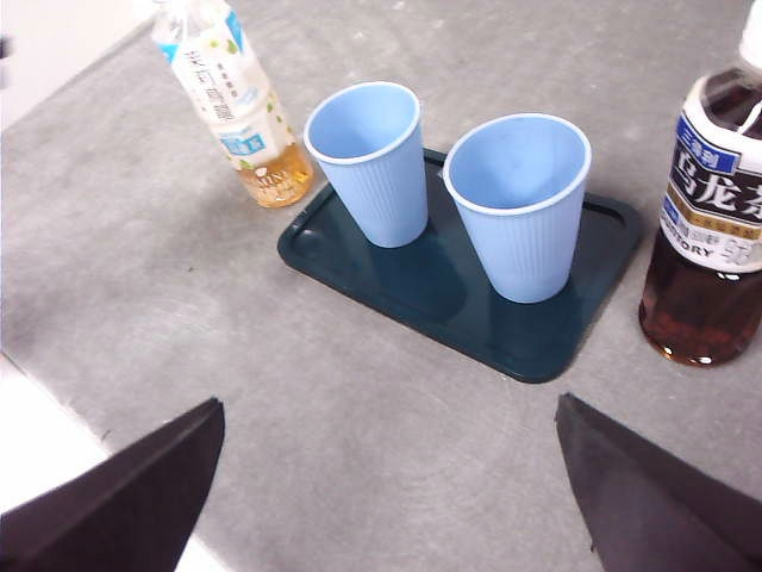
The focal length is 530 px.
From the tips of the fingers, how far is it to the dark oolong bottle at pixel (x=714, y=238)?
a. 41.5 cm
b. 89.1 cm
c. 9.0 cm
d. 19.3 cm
d.
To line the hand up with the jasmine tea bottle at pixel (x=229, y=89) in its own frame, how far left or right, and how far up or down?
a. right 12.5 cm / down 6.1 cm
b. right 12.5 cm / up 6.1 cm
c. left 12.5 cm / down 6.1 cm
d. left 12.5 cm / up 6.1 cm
d.
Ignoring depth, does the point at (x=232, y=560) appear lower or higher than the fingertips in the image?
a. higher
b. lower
b.
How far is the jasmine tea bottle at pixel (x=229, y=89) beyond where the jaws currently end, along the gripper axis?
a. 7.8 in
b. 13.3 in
b.
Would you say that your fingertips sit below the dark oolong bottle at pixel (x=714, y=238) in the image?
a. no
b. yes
b.
